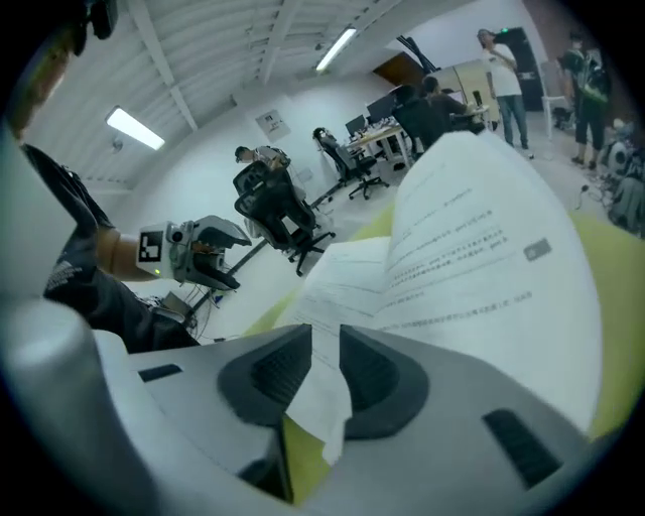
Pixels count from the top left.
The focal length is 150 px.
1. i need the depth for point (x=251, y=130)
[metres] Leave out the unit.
2.290
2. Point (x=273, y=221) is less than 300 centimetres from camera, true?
yes
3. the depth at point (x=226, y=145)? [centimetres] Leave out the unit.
220.4
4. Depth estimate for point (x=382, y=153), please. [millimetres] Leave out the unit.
3658
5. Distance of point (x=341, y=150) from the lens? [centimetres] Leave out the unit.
193.4
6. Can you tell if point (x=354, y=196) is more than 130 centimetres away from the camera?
yes
